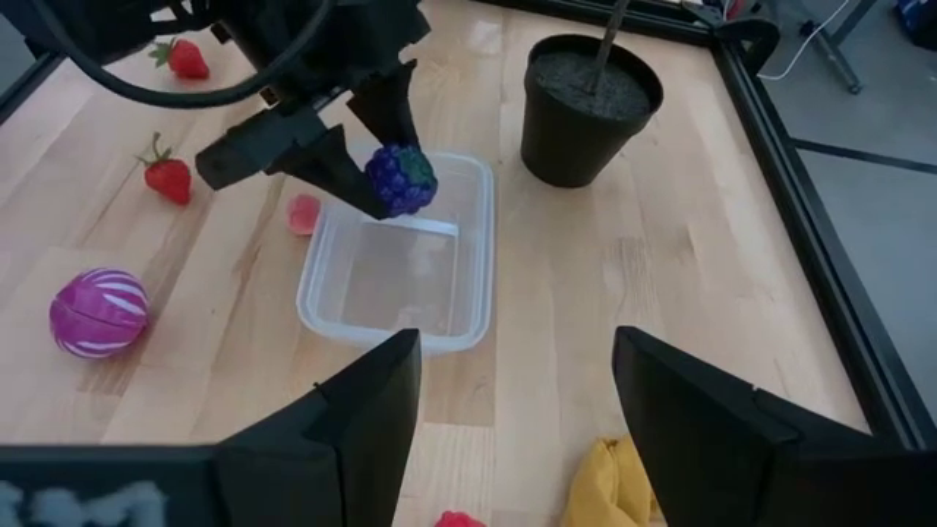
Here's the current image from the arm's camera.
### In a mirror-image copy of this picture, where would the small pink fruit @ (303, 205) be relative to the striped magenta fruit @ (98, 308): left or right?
left

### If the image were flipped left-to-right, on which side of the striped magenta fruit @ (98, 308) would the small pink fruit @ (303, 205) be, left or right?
left

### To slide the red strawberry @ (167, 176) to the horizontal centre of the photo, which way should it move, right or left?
right

